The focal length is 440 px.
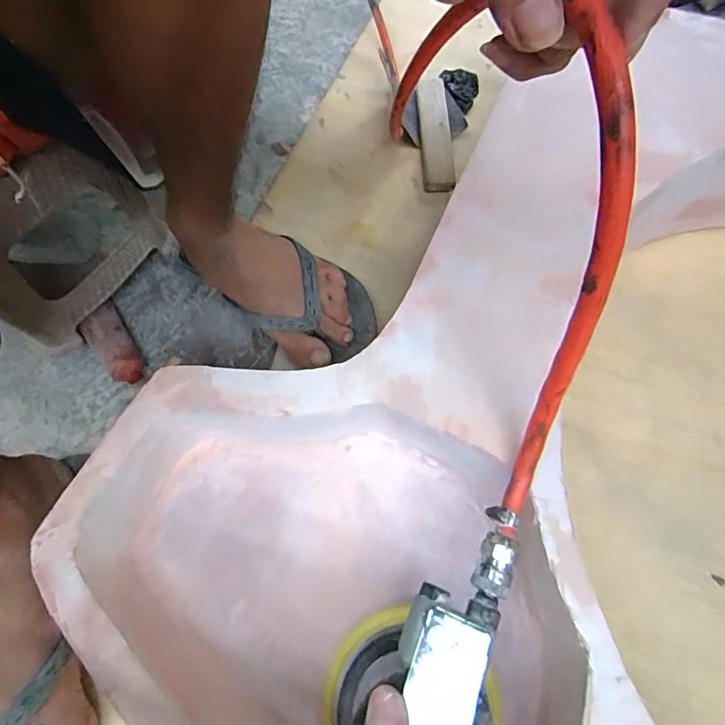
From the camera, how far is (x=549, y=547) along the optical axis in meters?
0.27

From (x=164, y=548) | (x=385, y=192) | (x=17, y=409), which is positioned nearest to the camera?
(x=164, y=548)

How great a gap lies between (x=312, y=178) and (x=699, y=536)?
0.57 m

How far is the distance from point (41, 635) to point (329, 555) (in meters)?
0.22

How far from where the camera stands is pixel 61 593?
0.27m

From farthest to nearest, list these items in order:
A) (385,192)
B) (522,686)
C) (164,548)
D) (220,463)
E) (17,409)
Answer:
(385,192)
(17,409)
(220,463)
(164,548)
(522,686)

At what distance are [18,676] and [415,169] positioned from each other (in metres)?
0.64

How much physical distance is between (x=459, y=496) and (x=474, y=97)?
56.8 cm

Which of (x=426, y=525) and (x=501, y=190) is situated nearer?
(x=426, y=525)

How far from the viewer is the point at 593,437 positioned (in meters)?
0.43

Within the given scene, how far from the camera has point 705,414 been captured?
44.5 centimetres

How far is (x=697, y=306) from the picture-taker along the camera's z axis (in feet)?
1.69

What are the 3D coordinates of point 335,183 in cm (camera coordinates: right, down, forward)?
(-3.5, -23.4, 57.6)

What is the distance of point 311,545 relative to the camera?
13.80 inches

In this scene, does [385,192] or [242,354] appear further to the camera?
[385,192]

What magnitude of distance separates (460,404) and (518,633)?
0.17m

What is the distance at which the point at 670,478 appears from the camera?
0.42m

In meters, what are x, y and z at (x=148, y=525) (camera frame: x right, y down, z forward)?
(-0.169, 0.129, 0.347)

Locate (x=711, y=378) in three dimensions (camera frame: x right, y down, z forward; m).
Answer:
(0.369, 0.017, 0.465)

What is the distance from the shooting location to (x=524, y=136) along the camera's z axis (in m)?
0.42

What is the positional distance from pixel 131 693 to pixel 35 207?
387mm

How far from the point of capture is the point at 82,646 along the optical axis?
25.8cm

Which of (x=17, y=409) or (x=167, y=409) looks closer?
(x=167, y=409)
